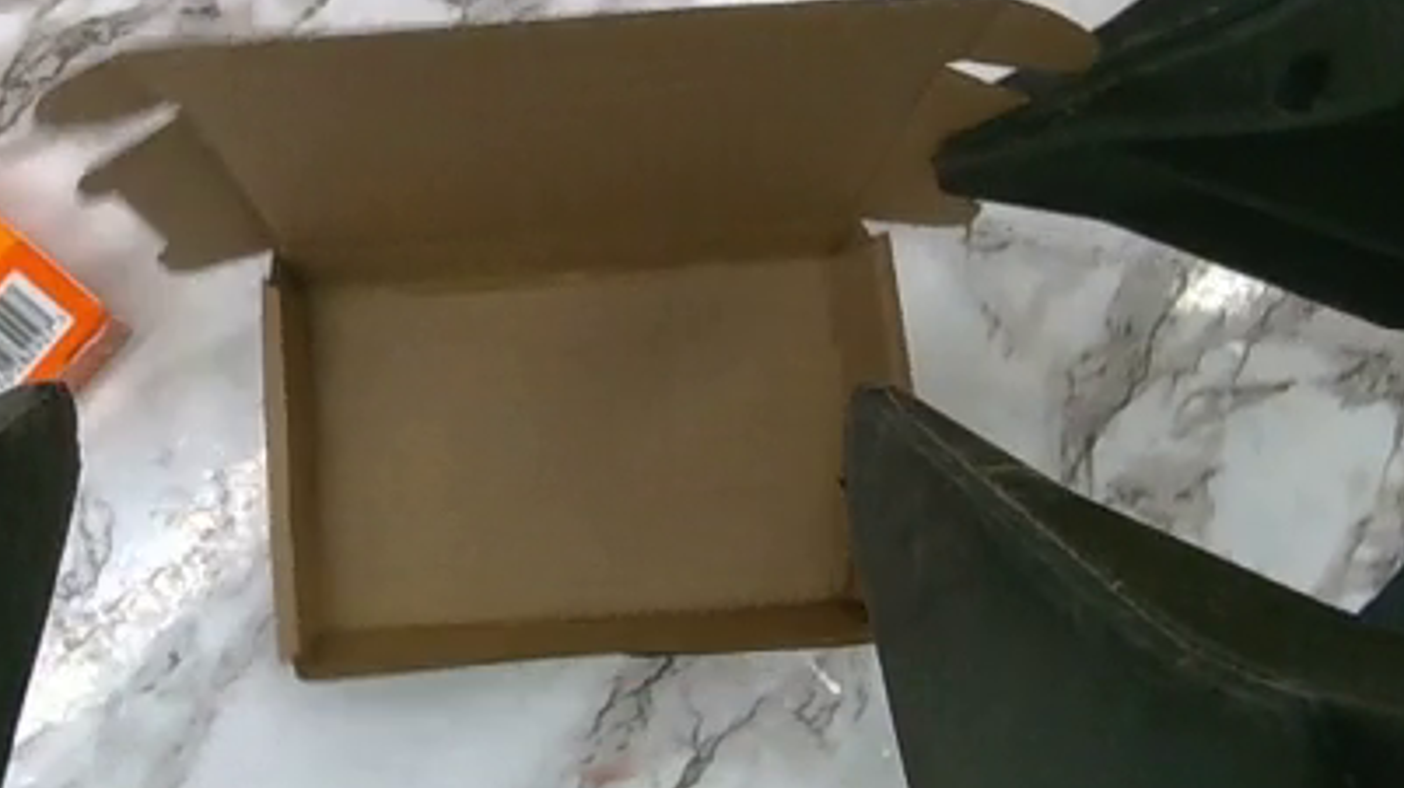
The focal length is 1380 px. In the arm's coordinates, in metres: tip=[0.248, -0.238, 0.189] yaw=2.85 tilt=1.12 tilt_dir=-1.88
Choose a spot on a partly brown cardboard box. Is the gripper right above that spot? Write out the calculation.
Partly brown cardboard box: at (579, 299)
Where the gripper would land: (458, 512)
Offset right in the picture ≈ 0.027 m
Offset up in the picture ≈ 0.048 m
Picture right, in the arm's axes = (cos(yaw), sin(yaw)) = (cos(2.85), sin(2.85)) = (-0.958, 0.287)
Picture up, in the arm's axes = (-sin(yaw), cos(yaw)) = (-0.287, -0.958)
Move = offset right × picture right + offset up × picture up = 0.027 × (-0.958, 0.287) + 0.048 × (-0.287, -0.958) = (-0.040, -0.038) m
Target = tip + move = (0.248, -0.238) + (-0.040, -0.038) = (0.208, -0.276) m
Distance to move = √((-0.040)² + (-0.038)²) = 0.055 m
Lined up (within 0.02 m)? 0.055 ≥ 0.02, so no
